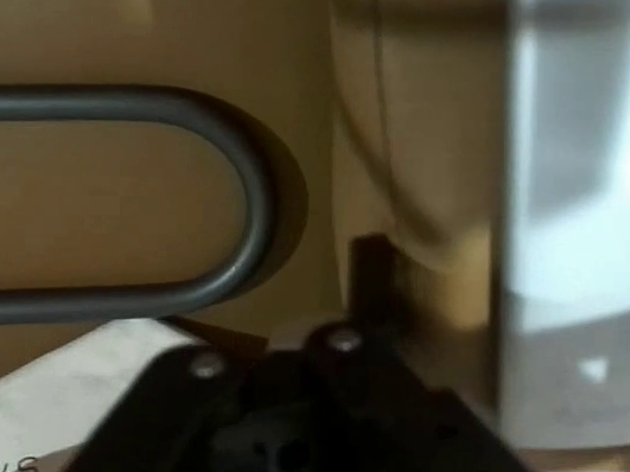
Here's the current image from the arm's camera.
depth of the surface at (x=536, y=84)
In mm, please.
Roughly 139 mm.

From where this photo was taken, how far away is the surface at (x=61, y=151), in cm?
39.3 cm from the camera.

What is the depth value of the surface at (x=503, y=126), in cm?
Roughly 14.5 cm.

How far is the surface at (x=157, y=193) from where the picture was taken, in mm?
Maybe 404 mm.

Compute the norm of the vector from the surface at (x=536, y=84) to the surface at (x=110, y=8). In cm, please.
My estimate is 27.1 cm.

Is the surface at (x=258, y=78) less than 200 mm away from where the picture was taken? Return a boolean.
false

